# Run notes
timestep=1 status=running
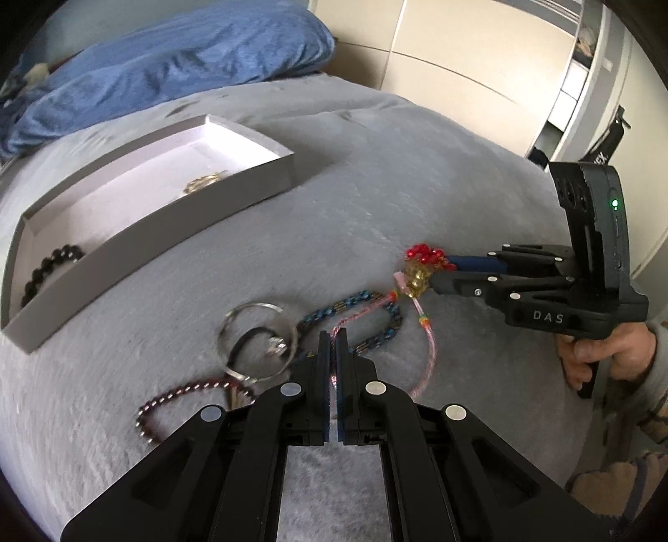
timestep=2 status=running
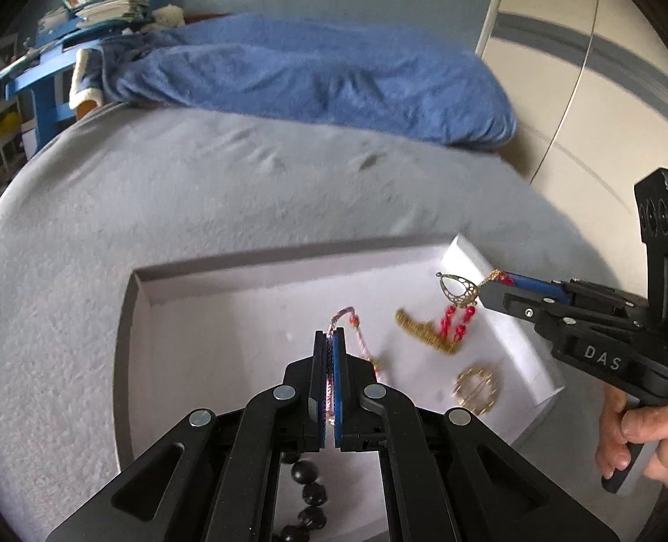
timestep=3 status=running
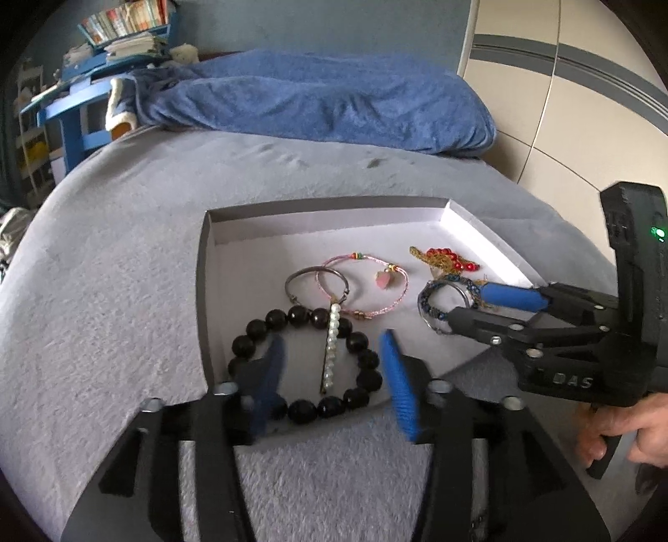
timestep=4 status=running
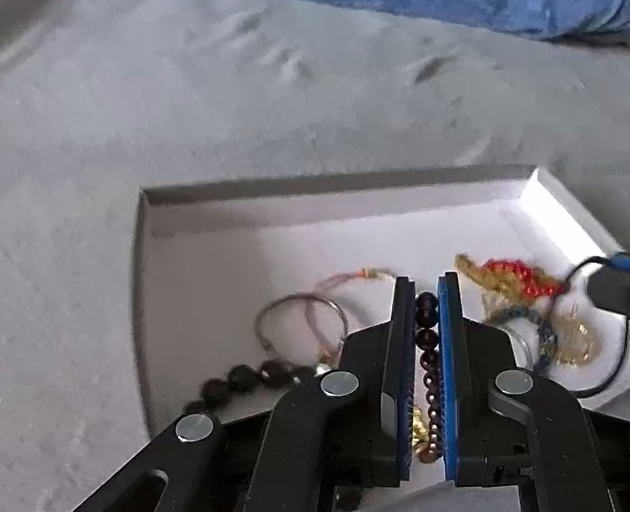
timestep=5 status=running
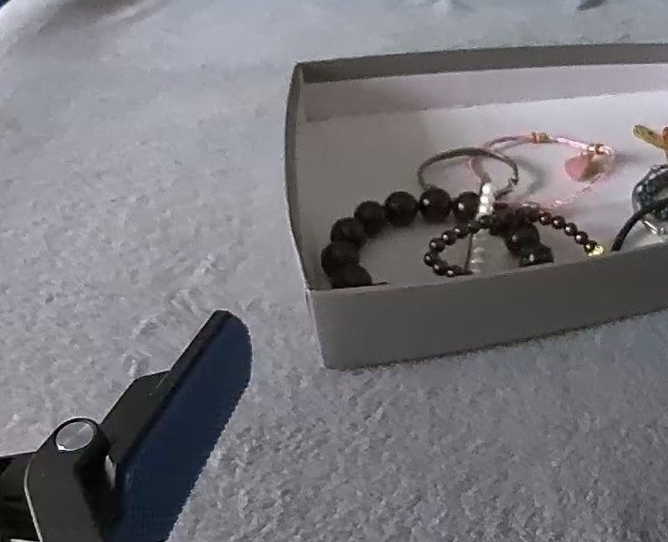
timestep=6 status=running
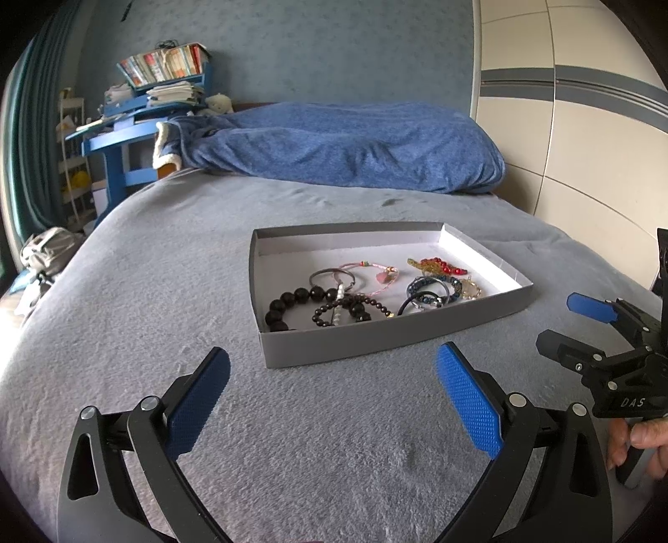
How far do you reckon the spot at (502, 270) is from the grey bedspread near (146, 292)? about 424 millimeters
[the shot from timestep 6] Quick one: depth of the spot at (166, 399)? about 66 millimeters
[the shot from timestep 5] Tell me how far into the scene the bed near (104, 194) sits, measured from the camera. about 276 millimeters
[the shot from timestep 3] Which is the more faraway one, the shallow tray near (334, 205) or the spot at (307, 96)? the spot at (307, 96)
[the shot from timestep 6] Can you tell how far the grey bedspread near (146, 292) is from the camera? about 225 millimeters
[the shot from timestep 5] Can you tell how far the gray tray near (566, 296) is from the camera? about 173 millimeters
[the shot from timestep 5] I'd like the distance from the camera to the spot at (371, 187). about 268 millimeters
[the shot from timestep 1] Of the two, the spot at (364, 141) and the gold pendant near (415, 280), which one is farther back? the spot at (364, 141)
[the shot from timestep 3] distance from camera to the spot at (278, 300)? about 185 millimeters
